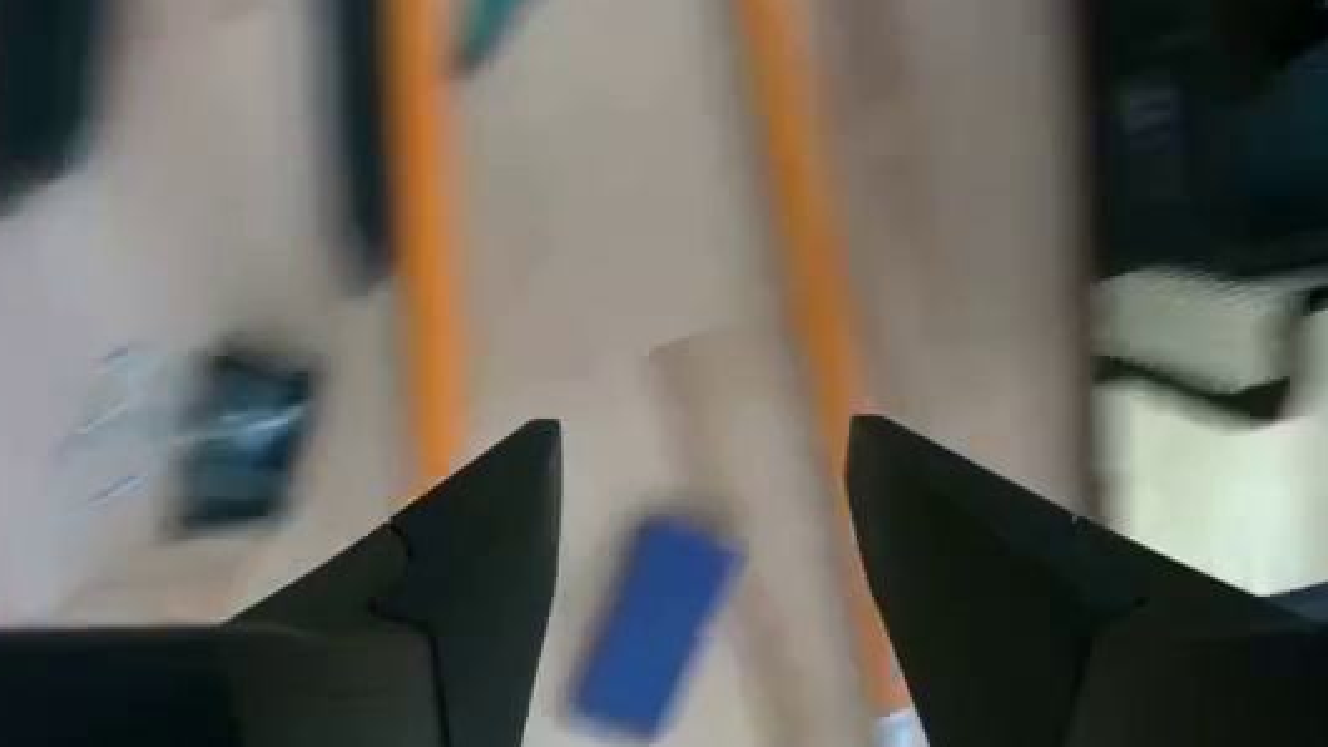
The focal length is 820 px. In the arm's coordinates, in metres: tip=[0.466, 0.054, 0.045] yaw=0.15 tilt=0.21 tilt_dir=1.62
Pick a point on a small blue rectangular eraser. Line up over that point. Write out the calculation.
Small blue rectangular eraser: pixel (680, 572)
Where the gripper would land: (694, 377)
Error right in the picture ~ -0.003 m
Error up in the picture ~ -0.038 m
Picture right, in the arm's axes = (cos(yaw), sin(yaw)) = (cos(0.15), sin(0.15)) = (0.989, 0.149)
Picture up, in the arm's axes = (-sin(yaw), cos(yaw)) = (-0.149, 0.989)
Move = error right * picture right + error up * picture up = -0.003 * (0.989, 0.149) + (-0.038) * (-0.149, 0.989) = (0.003, -0.038) m
Goal = tip + move = (0.466, 0.054) + (0.003, -0.038) = (0.469, 0.016) m
Length of the move = sqrt(0.003**2 + (-0.038)**2) = 0.038 m
Already lined up (within 0.02 m)? 0.038 >= 0.02, so no
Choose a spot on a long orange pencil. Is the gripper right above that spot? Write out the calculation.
Long orange pencil: pixel (780, 73)
Where the gripper would land: (694, 377)
Error right in the picture ~ 0.016 m
Error up in the picture ~ 0.058 m
Picture right, in the arm's axes = (cos(yaw), sin(yaw)) = (cos(0.15), sin(0.15)) = (0.989, 0.149)
Picture up, in the arm's axes = (-sin(yaw), cos(yaw)) = (-0.149, 0.989)
Move = error right * picture right + error up * picture up = 0.016 * (0.989, 0.149) + 0.058 * (-0.149, 0.989) = (0.007, 0.060) m
Goal = tip + move = (0.466, 0.054) + (0.007, 0.060) = (0.473, 0.114) m
Length of the move = sqrt(0.007**2 + 0.060**2) = 0.060 m
Lined up (within 0.02 m)? 0.060 >= 0.02, so no
